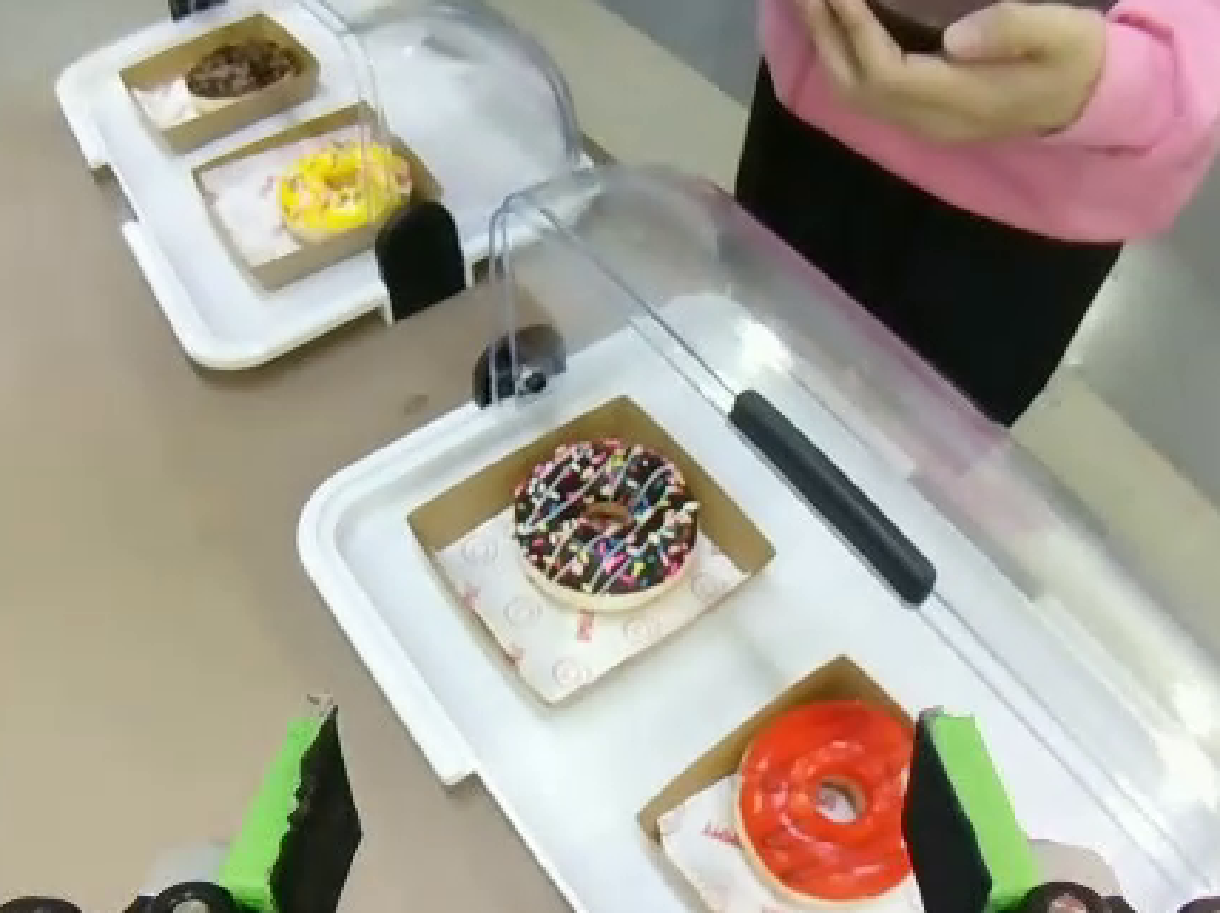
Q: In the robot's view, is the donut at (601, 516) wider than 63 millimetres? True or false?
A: True
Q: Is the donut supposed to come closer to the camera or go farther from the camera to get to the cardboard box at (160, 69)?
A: Farther
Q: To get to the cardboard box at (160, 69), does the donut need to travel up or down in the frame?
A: Up
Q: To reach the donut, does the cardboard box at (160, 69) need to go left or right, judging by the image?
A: Right
